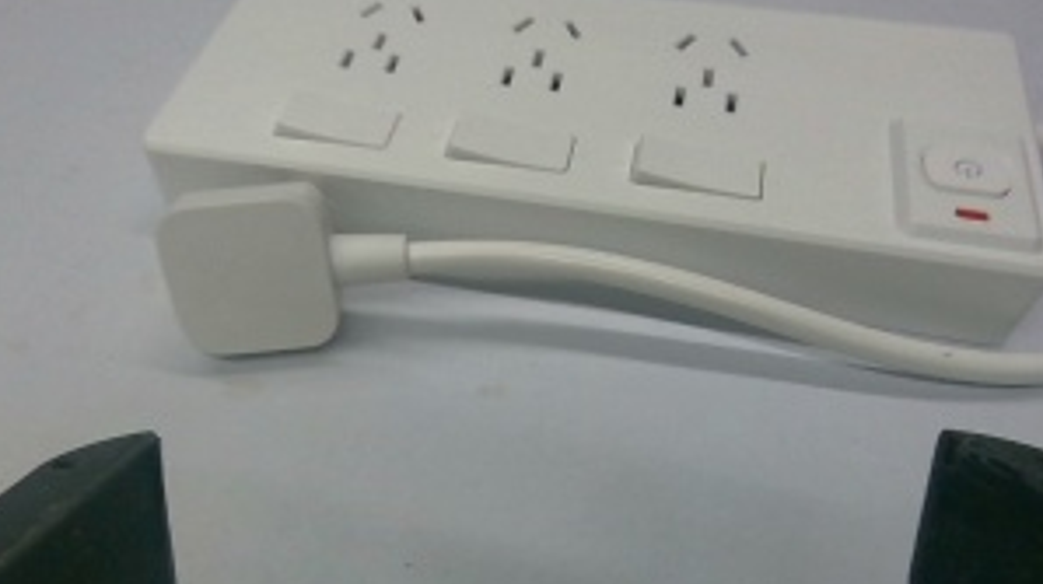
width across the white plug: 37 mm
